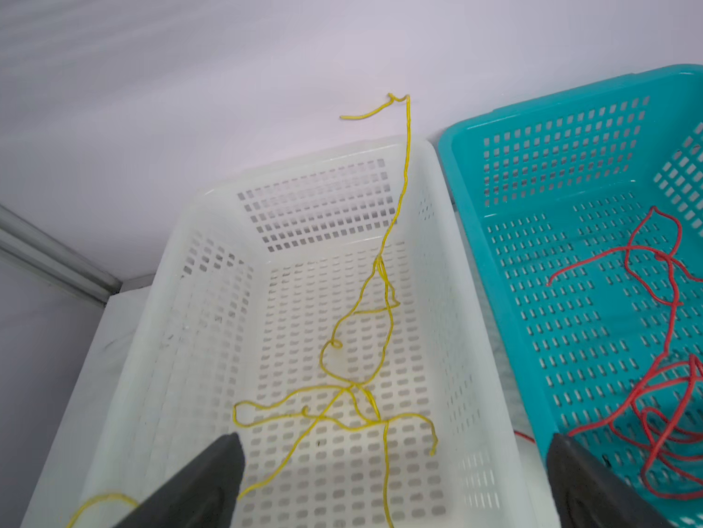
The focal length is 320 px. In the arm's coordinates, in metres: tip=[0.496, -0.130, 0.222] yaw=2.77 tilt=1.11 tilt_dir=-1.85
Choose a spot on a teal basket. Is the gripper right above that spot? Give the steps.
Teal basket: pixel (558, 168)
Going straight down, the gripper lands at: (439, 499)
Offset right in the picture ≈ 0.159 m
Offset up in the picture ≈ 0.278 m
Picture right, in the arm's axes = (cos(yaw), sin(yaw)) = (cos(2.77), sin(2.77)) = (-0.932, 0.363)
Picture up, in the arm's axes = (-sin(yaw), cos(yaw)) = (-0.363, -0.932)
Move = offset right × picture right + offset up × picture up = 0.159 × (-0.932, 0.363) + 0.278 × (-0.363, -0.932) = (-0.249, -0.201) m
Goal = tip + move = (0.496, -0.130) + (-0.249, -0.201) = (0.247, -0.331) m
Length of the move = √((-0.249)² + (-0.201)²) = 0.320 m
Lined up (within 0.02 m)? 0.320 ≥ 0.02, so no
